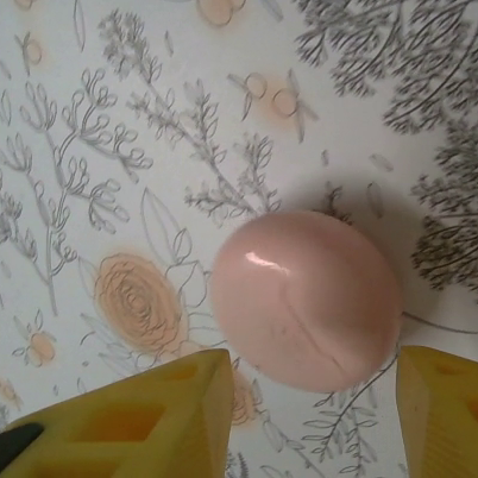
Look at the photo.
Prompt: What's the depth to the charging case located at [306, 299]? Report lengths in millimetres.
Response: Looking through the camera, the charging case located at [306, 299] is about 100 mm away.

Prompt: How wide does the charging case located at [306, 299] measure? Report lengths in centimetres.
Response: For the charging case located at [306, 299], the width is 4.6 cm.

